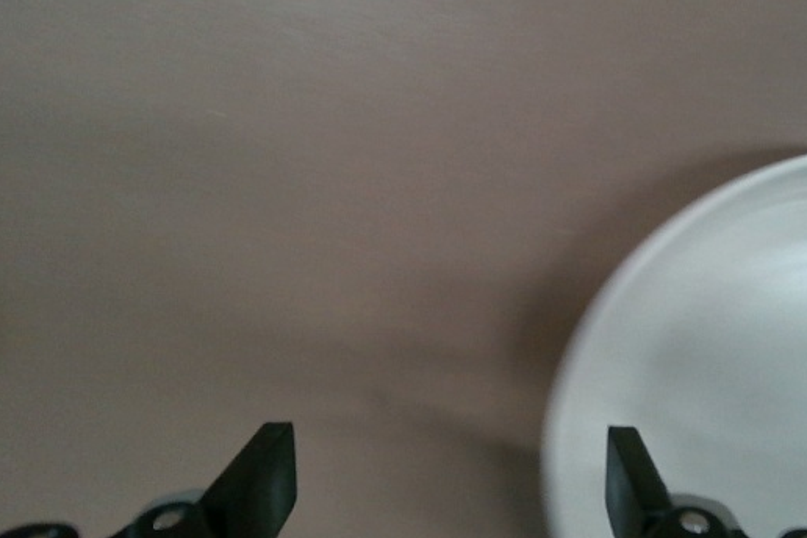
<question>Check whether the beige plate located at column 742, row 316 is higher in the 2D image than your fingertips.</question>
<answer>Yes.</answer>
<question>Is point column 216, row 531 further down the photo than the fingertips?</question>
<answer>Yes.</answer>
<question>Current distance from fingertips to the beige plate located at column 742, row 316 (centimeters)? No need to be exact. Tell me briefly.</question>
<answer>Distance is 11 cm.</answer>
